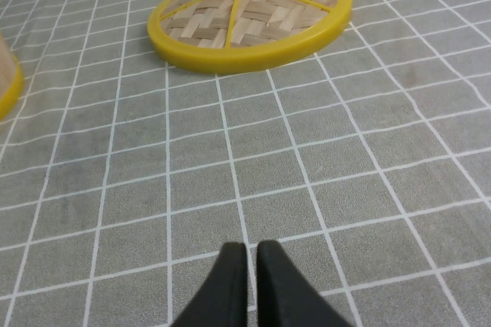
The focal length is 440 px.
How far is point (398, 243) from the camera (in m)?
0.254
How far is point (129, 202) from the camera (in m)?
0.316
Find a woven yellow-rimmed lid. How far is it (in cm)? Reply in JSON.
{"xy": [236, 24], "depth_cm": 44.0}
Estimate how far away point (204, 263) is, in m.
0.266
